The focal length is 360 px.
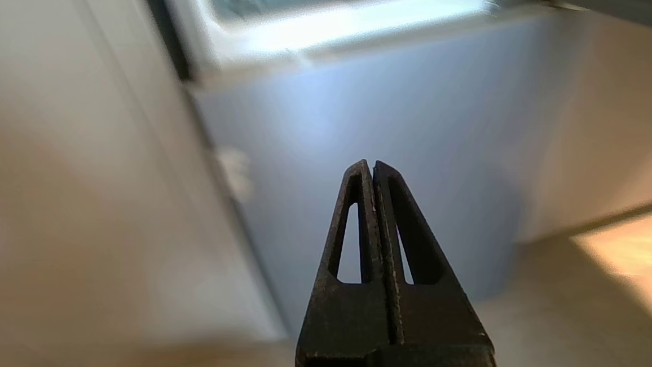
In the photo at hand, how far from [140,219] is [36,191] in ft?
0.516

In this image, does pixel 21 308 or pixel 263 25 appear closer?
pixel 263 25

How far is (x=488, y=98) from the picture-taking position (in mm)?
582

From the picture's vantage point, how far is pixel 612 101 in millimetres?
744

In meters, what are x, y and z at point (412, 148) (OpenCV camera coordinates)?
(0.145, -0.059, 0.609)

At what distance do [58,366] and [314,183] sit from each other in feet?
2.642

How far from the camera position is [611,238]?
1.080m

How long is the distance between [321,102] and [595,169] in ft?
2.521

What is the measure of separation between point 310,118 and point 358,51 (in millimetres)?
116

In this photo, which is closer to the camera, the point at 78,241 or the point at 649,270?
the point at 78,241

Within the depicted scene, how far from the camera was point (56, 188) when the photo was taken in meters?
0.606

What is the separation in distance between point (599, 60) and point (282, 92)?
2.020ft

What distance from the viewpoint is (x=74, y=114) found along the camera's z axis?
544 millimetres

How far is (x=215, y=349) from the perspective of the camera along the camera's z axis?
0.998 metres

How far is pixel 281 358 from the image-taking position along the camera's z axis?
985 millimetres

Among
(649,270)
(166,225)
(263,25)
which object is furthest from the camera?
(649,270)

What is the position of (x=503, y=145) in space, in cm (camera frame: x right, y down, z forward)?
(32.6, -6.9, 65.4)

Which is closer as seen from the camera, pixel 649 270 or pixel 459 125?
pixel 459 125

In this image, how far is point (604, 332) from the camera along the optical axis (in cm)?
88.4

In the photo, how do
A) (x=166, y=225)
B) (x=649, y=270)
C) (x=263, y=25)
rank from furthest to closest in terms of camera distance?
(x=649, y=270), (x=166, y=225), (x=263, y=25)

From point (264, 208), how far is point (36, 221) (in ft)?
1.272

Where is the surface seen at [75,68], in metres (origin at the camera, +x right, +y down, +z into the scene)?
(-0.340, -0.156, 0.508)

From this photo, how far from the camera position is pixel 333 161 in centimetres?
58.7
